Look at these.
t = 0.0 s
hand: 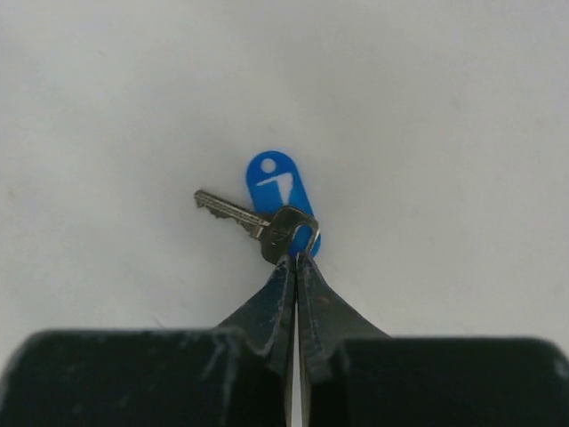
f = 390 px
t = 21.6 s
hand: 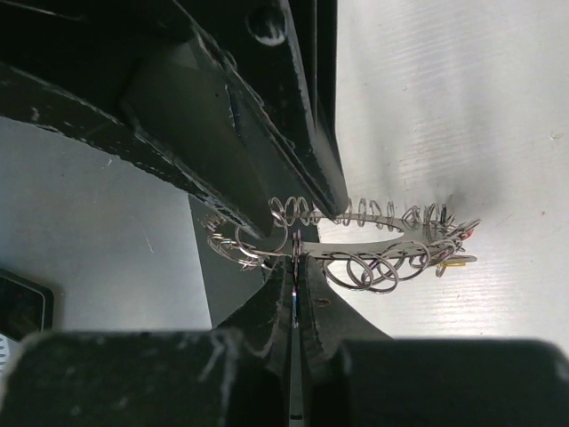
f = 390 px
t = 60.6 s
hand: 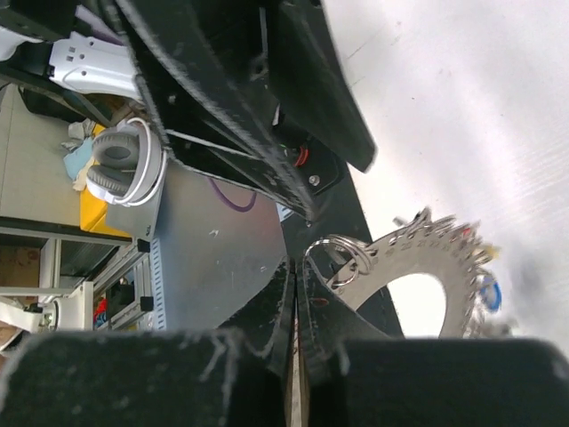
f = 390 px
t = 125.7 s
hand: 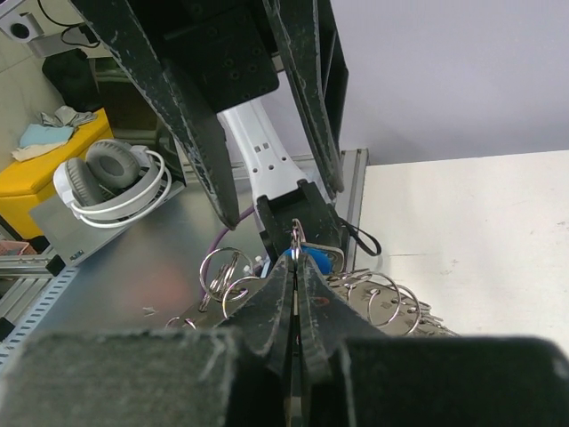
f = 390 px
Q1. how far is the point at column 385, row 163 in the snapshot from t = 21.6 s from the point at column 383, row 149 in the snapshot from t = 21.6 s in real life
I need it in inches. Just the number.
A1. 0.4

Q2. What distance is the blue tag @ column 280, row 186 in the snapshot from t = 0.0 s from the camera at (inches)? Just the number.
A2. 6.3

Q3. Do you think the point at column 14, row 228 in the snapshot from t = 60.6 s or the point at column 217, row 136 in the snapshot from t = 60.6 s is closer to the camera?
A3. point at column 217, row 136 in the snapshot from t = 60.6 s

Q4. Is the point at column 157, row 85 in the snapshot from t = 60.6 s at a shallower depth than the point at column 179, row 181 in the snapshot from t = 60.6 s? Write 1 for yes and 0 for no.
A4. 1

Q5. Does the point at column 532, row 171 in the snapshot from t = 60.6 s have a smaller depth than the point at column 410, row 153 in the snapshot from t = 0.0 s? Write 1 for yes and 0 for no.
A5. 0

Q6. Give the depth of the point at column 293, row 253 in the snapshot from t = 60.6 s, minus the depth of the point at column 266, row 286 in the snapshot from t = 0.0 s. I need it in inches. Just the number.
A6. 15.3

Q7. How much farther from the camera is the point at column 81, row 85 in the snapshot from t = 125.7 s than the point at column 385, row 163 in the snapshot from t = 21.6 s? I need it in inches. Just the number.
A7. 90.8

